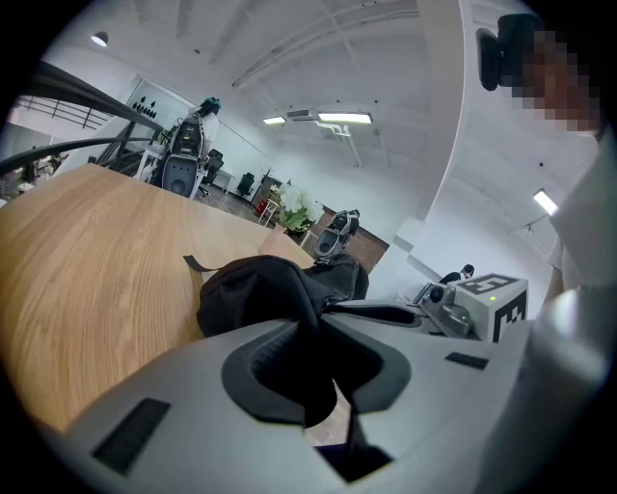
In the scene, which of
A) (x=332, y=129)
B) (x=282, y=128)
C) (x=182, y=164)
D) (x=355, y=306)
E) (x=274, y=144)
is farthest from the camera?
(x=274, y=144)

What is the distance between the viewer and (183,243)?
30.2 cm

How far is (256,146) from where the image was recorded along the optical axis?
15.393 ft

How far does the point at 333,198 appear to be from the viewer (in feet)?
11.865

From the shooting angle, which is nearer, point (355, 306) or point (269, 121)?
point (355, 306)

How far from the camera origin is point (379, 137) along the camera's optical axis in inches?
85.65

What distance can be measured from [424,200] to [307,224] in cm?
218.0

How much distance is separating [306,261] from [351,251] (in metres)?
2.677

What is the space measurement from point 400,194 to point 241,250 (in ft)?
11.338

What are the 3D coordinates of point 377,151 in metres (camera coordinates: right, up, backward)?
(1.622, 2.219, -2.930)

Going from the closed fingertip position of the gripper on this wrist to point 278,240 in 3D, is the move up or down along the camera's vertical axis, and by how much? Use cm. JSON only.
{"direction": "up", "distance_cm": 7.1}

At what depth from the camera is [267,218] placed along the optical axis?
13.303 feet

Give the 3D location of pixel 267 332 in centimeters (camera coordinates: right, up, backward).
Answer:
(-2.5, -5.2, -7.8)

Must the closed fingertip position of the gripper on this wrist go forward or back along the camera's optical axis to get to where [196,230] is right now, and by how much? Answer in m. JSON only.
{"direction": "forward", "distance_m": 0.279}

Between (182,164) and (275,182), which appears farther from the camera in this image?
(275,182)

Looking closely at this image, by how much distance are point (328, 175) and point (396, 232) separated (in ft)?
7.721

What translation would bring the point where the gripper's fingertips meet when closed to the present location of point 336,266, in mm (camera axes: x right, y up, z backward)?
(68, -6, -282)

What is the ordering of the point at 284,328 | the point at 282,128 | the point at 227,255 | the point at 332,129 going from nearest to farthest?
the point at 284,328 < the point at 227,255 < the point at 332,129 < the point at 282,128

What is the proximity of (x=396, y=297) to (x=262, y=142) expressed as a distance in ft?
21.014

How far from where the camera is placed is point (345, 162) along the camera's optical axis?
3.602 metres

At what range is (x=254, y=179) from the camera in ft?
16.582

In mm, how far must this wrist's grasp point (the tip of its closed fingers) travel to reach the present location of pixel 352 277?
280

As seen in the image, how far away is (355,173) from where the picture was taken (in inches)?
135.21

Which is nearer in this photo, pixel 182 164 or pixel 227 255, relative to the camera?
pixel 227 255

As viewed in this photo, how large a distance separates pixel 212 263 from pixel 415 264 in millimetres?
3104

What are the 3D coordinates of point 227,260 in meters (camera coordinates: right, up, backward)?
(-0.227, -0.041, -0.372)

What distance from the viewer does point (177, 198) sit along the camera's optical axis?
1.552ft
